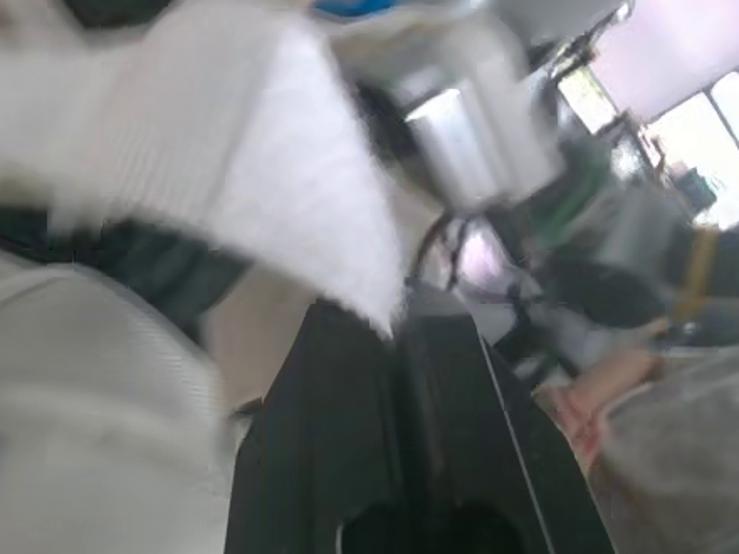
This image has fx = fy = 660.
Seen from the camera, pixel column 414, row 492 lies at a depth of 63 mm.
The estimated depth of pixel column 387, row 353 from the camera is 71 mm.
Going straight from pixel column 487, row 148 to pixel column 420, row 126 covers 15 mm.
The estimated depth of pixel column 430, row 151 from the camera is 150 mm.
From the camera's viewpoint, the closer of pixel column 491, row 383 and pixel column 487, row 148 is pixel column 491, row 383.
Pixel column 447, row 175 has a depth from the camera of 154 mm.
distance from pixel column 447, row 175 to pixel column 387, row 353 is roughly 90 mm
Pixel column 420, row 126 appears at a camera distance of 147 mm.
